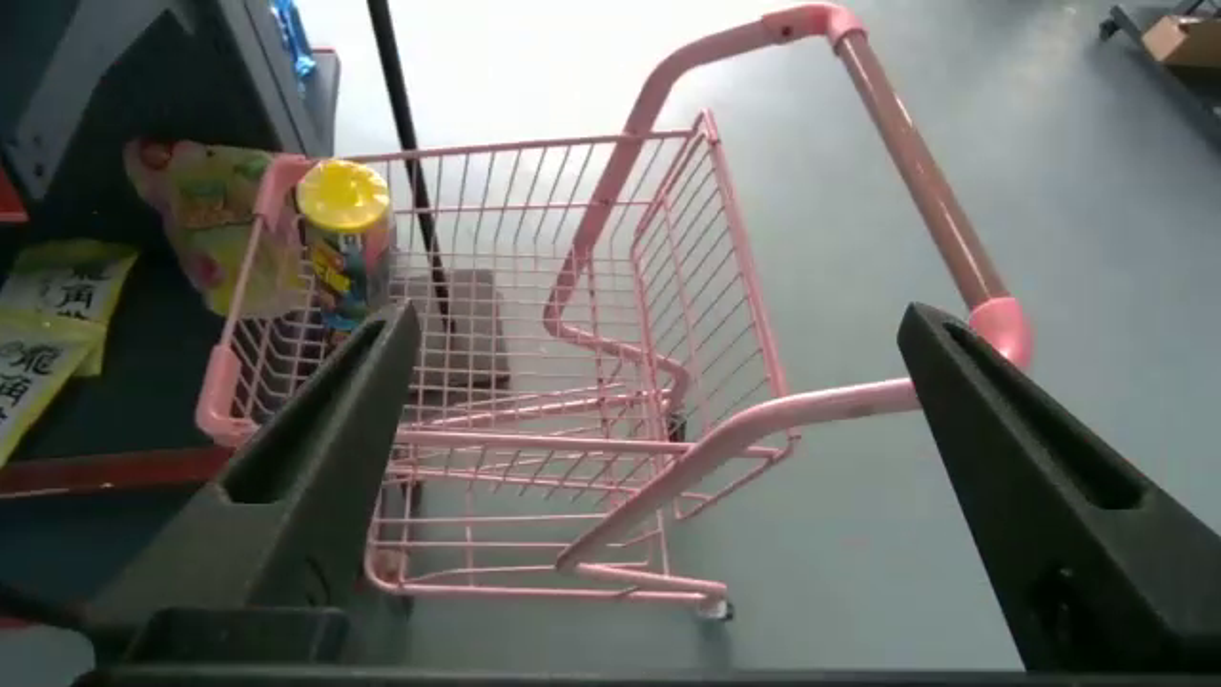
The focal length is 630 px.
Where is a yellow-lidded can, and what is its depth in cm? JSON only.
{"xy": [340, 187], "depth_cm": 49.9}
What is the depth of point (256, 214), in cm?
58.9
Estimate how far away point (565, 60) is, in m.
1.995
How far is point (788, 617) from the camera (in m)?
1.194
